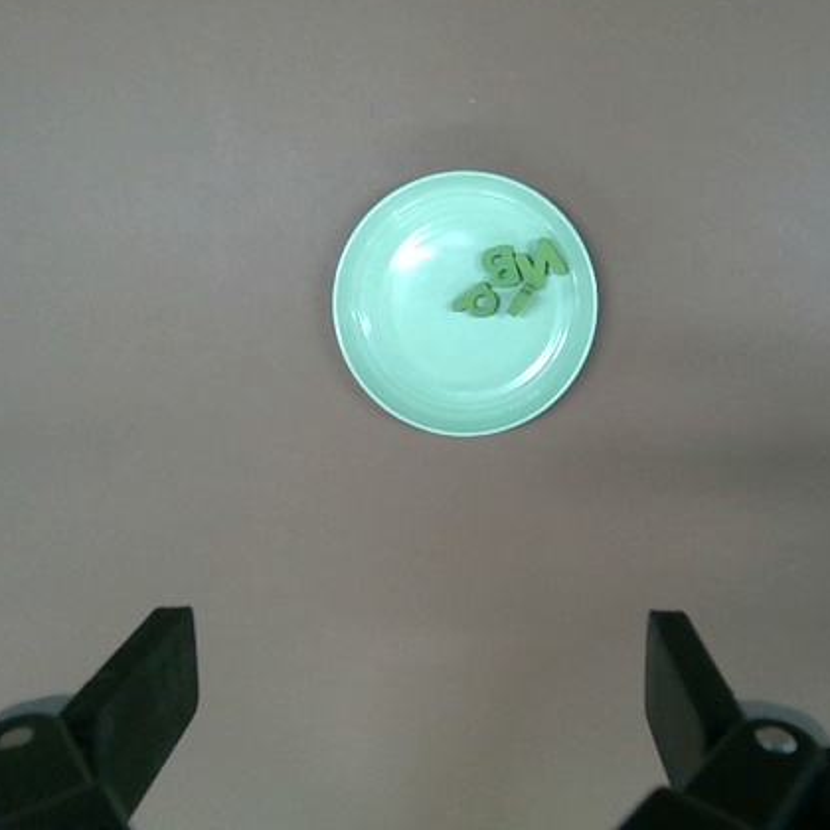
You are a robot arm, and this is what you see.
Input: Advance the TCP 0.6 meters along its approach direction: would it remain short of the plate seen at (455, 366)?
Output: No
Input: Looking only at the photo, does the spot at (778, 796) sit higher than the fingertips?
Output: No
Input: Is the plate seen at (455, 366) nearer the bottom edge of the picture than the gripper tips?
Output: No
